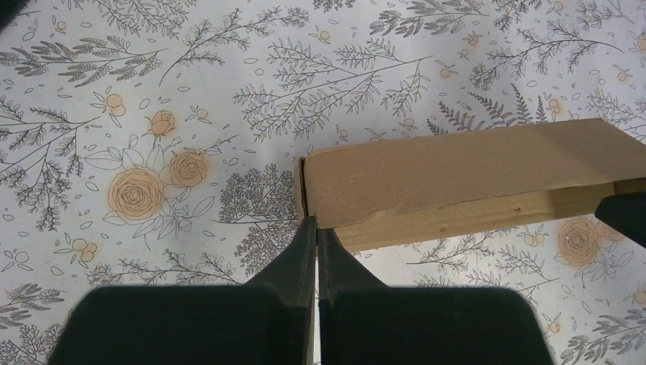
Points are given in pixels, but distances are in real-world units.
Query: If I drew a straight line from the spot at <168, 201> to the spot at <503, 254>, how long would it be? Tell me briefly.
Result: Around 27.2 cm, point to point.
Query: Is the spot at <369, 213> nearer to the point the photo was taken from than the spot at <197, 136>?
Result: Yes.
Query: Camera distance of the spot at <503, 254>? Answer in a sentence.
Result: That's 27.4 cm.
